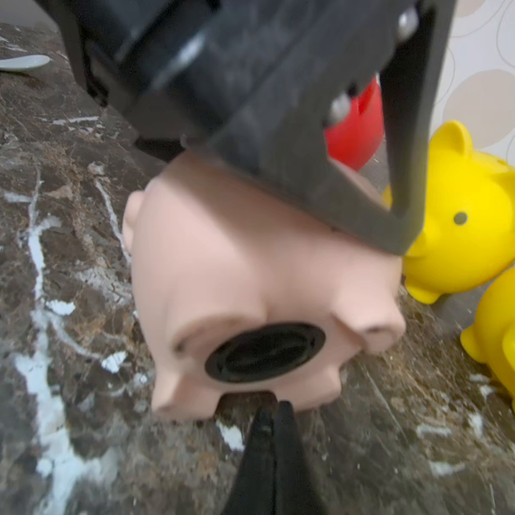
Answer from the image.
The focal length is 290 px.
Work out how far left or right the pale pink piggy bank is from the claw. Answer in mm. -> left: 3 mm
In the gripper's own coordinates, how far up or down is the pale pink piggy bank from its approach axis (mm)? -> up: 43 mm
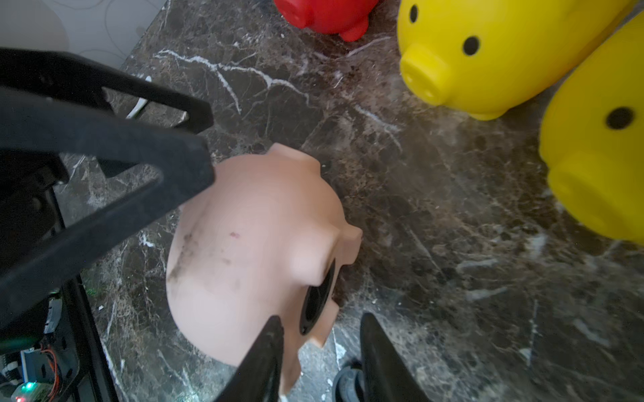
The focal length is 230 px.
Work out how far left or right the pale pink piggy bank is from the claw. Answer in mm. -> left: 25 mm
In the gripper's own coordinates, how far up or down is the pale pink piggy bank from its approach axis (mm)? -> up: 30 mm
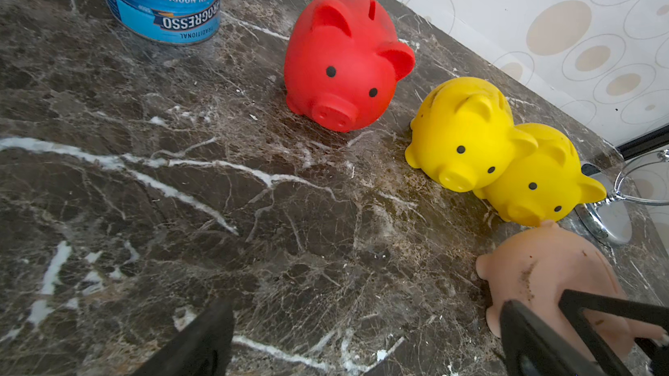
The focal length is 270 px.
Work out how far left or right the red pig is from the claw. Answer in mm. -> left: 12 mm
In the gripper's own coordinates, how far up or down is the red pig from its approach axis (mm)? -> up: 58 mm
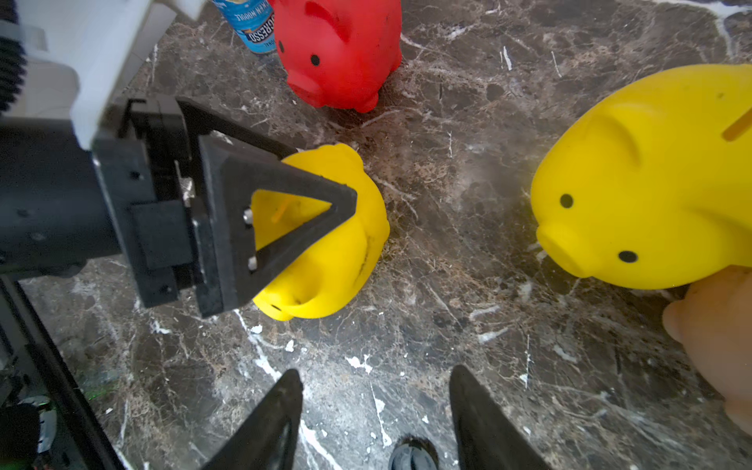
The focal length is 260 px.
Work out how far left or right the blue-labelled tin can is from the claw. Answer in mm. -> left: 142 mm
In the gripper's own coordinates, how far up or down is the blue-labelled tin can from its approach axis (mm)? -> up: 160 mm
